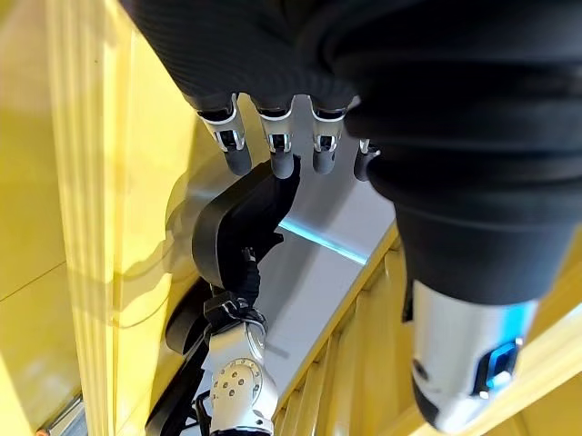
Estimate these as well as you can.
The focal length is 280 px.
<question>What's the additional depth of pixel (217, 297) compared with pixel (463, 122) in centimeters?</question>
<answer>29.5 cm</answer>
<question>how far between pixel (346, 116) and pixel (217, 297)
(Unit: centimeters)</question>
<answer>31.4 cm</answer>
<question>Out of pixel (346, 116) and pixel (263, 93), which one is the farther away?</question>
<answer>pixel (263, 93)</answer>
<question>I want to know how far pixel (414, 242) is from the camera. (Unit: centimeters)</question>
<answer>6.4 cm</answer>
<question>From the camera, how far is pixel (98, 34) in centimeters?</question>
<answer>12.6 cm</answer>
<question>What's the camera's distance to pixel (95, 26) in centimeters?</question>
<answer>12.5 cm</answer>
